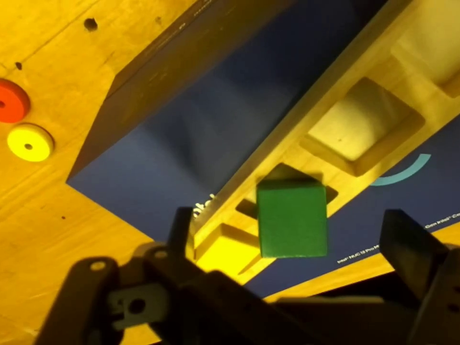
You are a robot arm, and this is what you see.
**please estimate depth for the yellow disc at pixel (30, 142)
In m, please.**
0.312 m

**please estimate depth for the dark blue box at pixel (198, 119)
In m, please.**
0.161 m

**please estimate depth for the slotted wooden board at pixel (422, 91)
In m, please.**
0.133 m

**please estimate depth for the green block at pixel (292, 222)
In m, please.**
0.165 m

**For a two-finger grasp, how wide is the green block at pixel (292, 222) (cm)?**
3.2 cm

